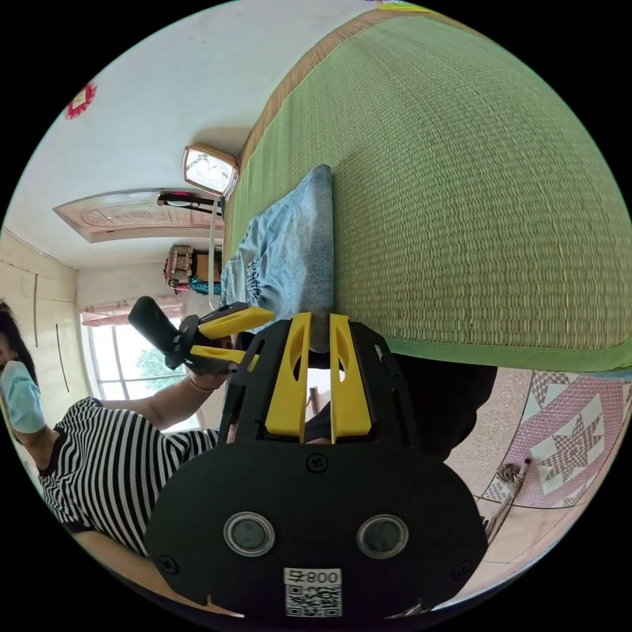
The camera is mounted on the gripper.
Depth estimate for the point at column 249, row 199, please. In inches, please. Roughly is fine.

22 in

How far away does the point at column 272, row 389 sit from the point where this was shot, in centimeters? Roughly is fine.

7 cm

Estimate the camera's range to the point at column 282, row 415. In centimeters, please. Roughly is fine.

6 cm

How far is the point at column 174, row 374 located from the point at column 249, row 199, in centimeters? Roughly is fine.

366 cm

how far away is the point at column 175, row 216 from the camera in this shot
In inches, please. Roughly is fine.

55 in

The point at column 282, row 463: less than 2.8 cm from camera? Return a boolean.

false

